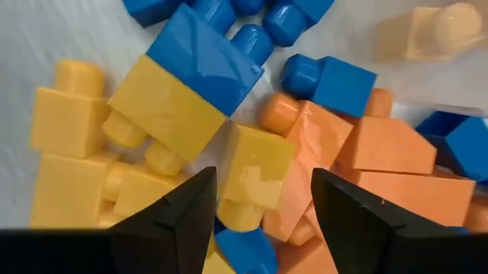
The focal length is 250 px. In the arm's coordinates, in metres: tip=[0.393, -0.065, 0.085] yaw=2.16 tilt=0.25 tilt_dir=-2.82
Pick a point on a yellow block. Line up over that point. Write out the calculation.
Yellow block: at (255, 176)
Going straight down, the gripper lands at: (259, 167)
Offset right in the picture: about -0.002 m
Offset up in the picture: about -0.005 m
Picture right, in the arm's axes = (cos(yaw), sin(yaw)) = (cos(2.16), sin(2.16)) = (-0.556, 0.831)
Picture up, in the arm's axes = (-sin(yaw), cos(yaw)) = (-0.831, -0.556)
Move = offset right * picture right + offset up * picture up = -0.002 * (-0.556, 0.831) + (-0.005) * (-0.831, -0.556) = (0.005, 0.001) m
Goal = tip + move = (0.393, -0.065) + (0.005, 0.001) = (0.398, -0.064) m
Length of the move = sqrt(0.005^2 + 0.001^2) = 0.005 m
Already lined up (within 0.02 m)? 0.005 < 0.02, so yes
